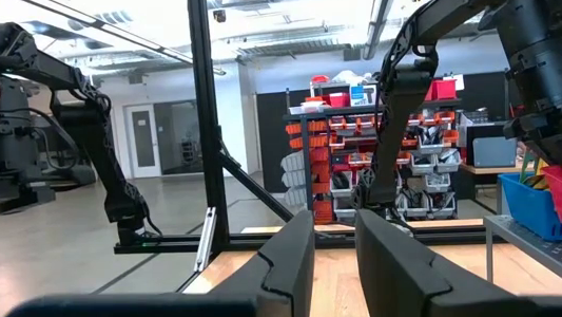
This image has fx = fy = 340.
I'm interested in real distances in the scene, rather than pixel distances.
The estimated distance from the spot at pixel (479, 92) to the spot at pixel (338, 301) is 3.71 m.
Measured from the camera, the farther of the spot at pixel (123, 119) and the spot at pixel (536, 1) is the spot at pixel (123, 119).
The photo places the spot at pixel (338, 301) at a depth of 0.53 m.
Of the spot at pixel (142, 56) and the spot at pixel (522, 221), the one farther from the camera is the spot at pixel (142, 56).
